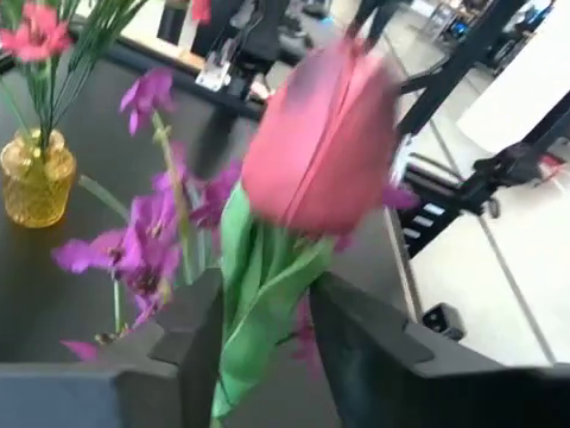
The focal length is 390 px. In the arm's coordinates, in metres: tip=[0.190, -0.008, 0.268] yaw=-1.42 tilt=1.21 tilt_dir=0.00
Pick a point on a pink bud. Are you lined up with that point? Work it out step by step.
Pink bud: at (327, 136)
Where the gripper would land if it went straight down: (269, 284)
Offset right in the picture ≈ -0.009 m, ignoring height (the point only appears right of the landing spot because of the viewpoint)
Offset up in the picture ≈ 0.002 m
Picture right, in the arm's axes = (cos(yaw), sin(yaw)) = (cos(-1.42), sin(-1.42)) = (0.150, -0.989)
Picture up, in the arm's axes = (-sin(yaw), cos(yaw)) = (0.989, 0.150)
Move = offset right * picture right + offset up * picture up = -0.009 * (0.150, -0.989) + 0.002 * (0.989, 0.150) = (0.001, 0.009) m
Target = tip + move = (0.190, -0.008) + (0.001, 0.009) = (0.191, 0.001) m
Distance to move = sqrt(0.001^2 + 0.009^2) = 0.009 m
Lined up (within 0.02 m)? 0.009 < 0.02, so yes
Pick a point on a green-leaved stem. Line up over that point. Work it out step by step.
Green-leaved stem: at (248, 315)
Where the gripper would land if it went straight down: (269, 284)
Offset right in the picture ≈ -0.006 m
Offset up in the picture ≈ -0.010 m
Picture right, in the arm's axes = (cos(yaw), sin(yaw)) = (cos(-1.42), sin(-1.42)) = (0.150, -0.989)
Picture up, in the arm's axes = (-sin(yaw), cos(yaw)) = (0.989, 0.150)
Move = offset right * picture right + offset up * picture up = -0.006 * (0.150, -0.989) + (-0.010) * (0.989, 0.150) = (-0.011, 0.004) m
Target = tip + move = (0.190, -0.008) + (-0.011, 0.004) = (0.179, -0.004) m
Distance to move = sqrt((-0.011)^2 + 0.004^2) = 0.012 m
Lined up to begin with (within 0.02 m)? 0.012 < 0.02, so yes
